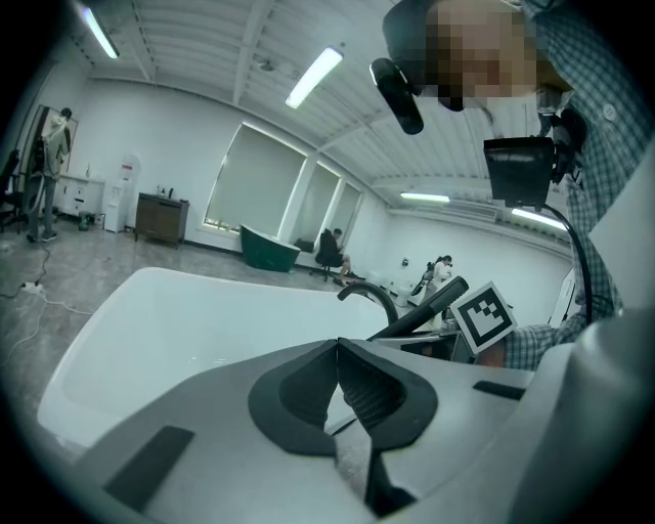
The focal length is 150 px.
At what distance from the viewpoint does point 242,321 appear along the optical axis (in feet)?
2.575

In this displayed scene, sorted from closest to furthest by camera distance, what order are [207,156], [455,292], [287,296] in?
[455,292] → [287,296] → [207,156]

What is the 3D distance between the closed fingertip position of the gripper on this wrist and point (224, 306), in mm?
880

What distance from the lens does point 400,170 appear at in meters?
3.234

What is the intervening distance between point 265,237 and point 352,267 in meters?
3.010

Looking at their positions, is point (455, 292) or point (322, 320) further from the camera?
point (322, 320)

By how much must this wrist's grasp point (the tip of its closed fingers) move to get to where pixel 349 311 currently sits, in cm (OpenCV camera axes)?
(14.2, 38.6, 116.7)

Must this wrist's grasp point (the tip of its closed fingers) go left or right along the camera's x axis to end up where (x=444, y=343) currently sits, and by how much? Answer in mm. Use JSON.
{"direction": "right", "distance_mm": 145}

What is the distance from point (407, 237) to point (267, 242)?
4.095m

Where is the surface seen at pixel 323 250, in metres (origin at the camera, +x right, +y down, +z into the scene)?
(-0.201, -0.258, 3.860)

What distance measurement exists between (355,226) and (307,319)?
13.047 ft

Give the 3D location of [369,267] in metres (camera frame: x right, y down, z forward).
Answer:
(1.354, 0.256, 5.389)

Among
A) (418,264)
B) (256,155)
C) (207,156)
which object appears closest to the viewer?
(207,156)

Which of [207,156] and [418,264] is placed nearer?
[207,156]

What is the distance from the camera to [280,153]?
313.0 cm

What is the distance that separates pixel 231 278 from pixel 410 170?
4.237 meters

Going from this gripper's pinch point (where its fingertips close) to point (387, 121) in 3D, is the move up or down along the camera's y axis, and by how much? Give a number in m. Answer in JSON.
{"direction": "up", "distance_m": 2.077}

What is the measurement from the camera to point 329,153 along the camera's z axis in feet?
10.920

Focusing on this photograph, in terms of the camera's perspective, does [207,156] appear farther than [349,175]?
No

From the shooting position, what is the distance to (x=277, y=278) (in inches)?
110.46

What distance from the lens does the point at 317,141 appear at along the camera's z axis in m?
3.109

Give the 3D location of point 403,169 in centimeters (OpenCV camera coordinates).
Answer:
(169.3, -215.5, 314.3)

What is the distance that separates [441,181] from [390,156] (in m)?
1.232

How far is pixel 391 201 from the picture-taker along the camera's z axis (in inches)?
189.74

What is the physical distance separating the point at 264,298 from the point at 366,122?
2881 mm

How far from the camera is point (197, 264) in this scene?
203.2 centimetres

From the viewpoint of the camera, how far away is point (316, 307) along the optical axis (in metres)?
1.085
